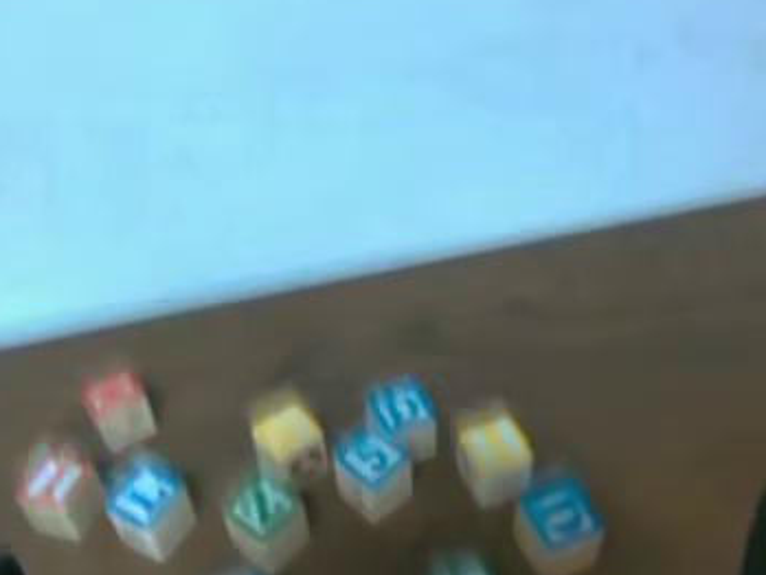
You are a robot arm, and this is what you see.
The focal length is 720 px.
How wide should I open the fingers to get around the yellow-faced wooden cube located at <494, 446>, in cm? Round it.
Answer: 4cm.
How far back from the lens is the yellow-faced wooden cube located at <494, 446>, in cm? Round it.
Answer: 38cm.
